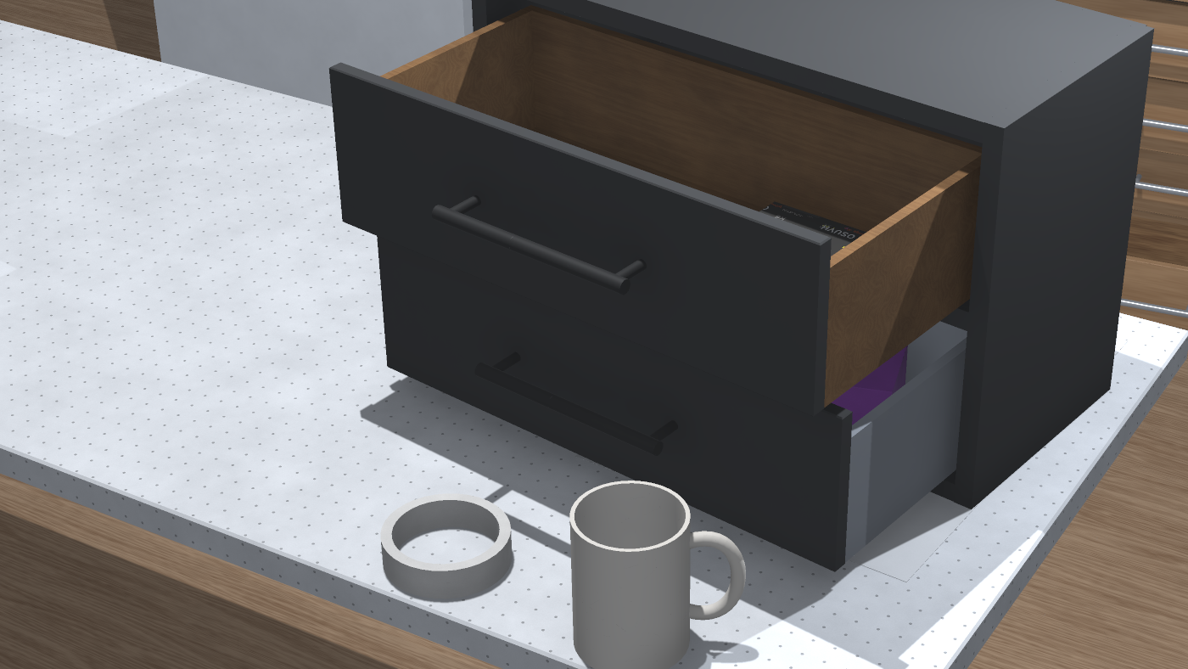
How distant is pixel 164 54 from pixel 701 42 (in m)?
1.912

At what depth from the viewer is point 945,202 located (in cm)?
147.0

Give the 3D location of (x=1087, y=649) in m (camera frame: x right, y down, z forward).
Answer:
(0.626, 0.399, 2.800)

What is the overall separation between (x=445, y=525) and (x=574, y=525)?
199 mm

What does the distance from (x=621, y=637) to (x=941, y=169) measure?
39.7 centimetres

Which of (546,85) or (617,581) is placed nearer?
(617,581)

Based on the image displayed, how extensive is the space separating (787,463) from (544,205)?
24.1cm

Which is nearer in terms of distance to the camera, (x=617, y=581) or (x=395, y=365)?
(x=617, y=581)

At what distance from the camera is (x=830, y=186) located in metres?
1.609

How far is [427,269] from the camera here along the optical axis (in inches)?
65.77

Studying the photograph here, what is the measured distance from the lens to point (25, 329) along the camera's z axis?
184.9 centimetres

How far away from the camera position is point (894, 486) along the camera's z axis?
1.550 m

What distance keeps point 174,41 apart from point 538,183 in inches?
76.54

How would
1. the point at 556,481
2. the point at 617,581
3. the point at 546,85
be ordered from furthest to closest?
the point at 546,85 → the point at 556,481 → the point at 617,581

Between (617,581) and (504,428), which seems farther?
(504,428)

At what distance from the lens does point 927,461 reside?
1579mm

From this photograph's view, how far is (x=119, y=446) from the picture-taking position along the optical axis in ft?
5.566

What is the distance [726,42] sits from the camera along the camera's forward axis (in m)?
1.573

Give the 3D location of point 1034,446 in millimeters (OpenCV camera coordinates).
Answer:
(331, 84, 1658)

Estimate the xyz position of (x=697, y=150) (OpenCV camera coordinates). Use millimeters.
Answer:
(79, -140, 1681)

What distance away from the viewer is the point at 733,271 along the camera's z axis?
1.411 meters

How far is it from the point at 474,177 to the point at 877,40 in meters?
0.304

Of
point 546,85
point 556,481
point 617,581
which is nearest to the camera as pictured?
point 617,581
